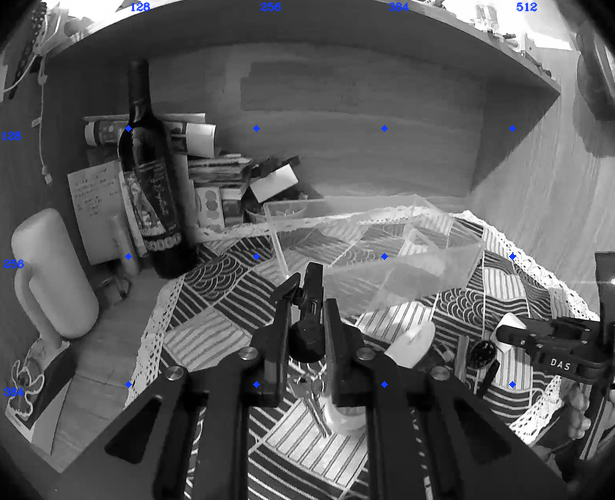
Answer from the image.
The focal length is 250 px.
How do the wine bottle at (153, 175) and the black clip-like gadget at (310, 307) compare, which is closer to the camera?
The black clip-like gadget
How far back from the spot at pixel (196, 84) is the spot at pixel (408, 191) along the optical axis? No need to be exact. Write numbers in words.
Seventeen centimetres
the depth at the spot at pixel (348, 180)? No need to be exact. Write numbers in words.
Forty-six centimetres
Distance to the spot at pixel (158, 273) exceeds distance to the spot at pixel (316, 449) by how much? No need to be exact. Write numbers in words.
Seventeen centimetres
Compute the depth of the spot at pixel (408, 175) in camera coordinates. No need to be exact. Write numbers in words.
Forty-seven centimetres
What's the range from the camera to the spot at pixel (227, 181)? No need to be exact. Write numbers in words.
Thirty-two centimetres
